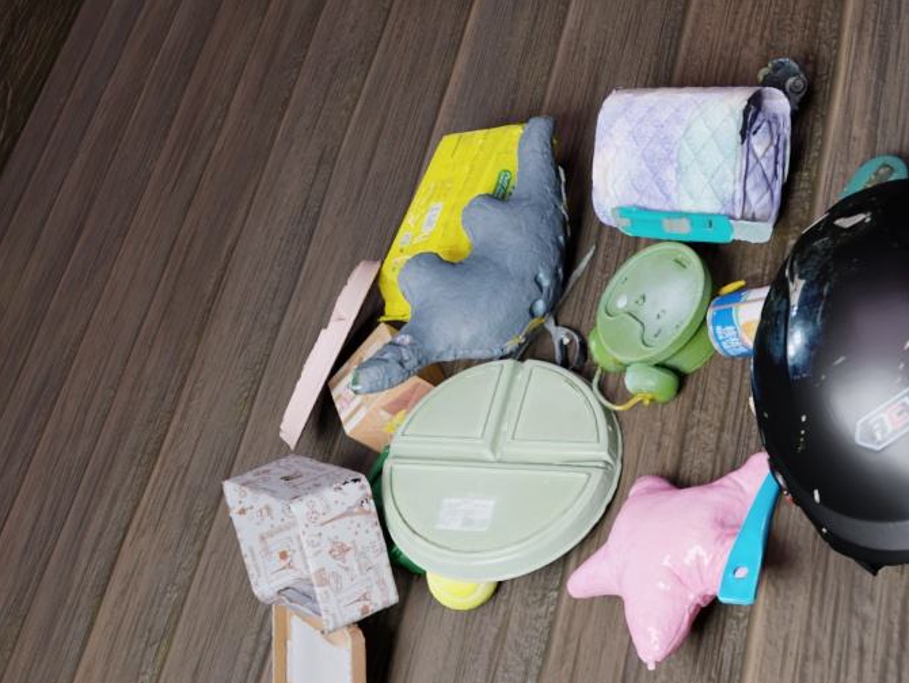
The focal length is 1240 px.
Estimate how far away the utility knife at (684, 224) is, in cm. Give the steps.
Edge pixels: (616, 220), (771, 233)
Actual size across the view ≈ 13.6 cm
Size in pixels = sqrt((771 - 616)^2 + (233 - 220)^2) = 156 px
Depth = focal length * actual size / size in pixels = 1240 * 13.6 / 156 = 108.1 cm
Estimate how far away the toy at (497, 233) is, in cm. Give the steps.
Edge pixels: (551, 119), (356, 393)
Actual size across the view ≈ 32.7 cm
Size in pixels = sqrt((551 - 356)^2 + (393 - 119)^2) = 336 px
Depth = focal length * actual size / size in pixels = 1240 * 32.7 / 336 = 120.7 cm
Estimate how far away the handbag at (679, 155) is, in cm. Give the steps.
Edge pixels: (592, 161), (790, 161)
Actual size across the view ≈ 18.1 cm
Size in pixels = 790 - 592 = 198 px
Depth = focal length * actual size / size in pixels = 1240 * 18.1 / 198 = 113.4 cm
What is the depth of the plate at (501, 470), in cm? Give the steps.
Edge pixels: (381, 469), (622, 467)
Actual size across the view ≈ 21.7 cm
Size in pixels = sqrt((622 - 381)^2 + (469 - 467)^2) = 241 px
Depth = focal length * actual size / size in pixels = 1240 * 21.7 / 241 = 111.7 cm
